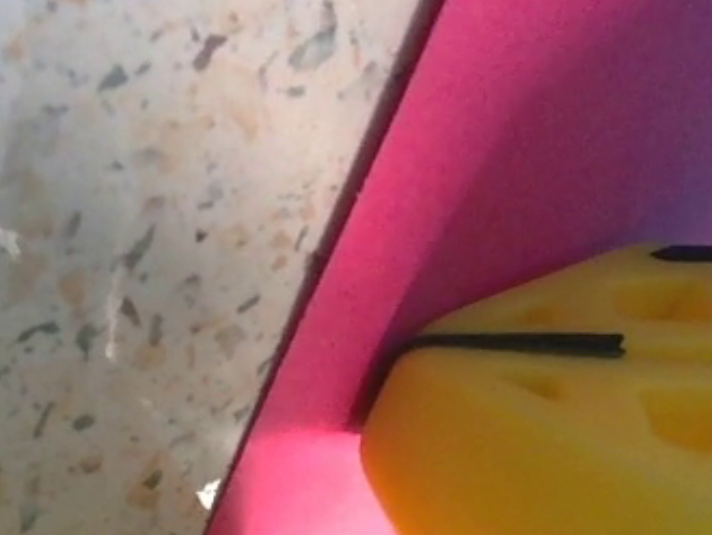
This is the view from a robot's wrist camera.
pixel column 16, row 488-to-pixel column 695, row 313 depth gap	3.9 centimetres
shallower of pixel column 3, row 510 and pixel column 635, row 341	Pixel column 3, row 510
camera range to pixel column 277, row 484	8.5 centimetres
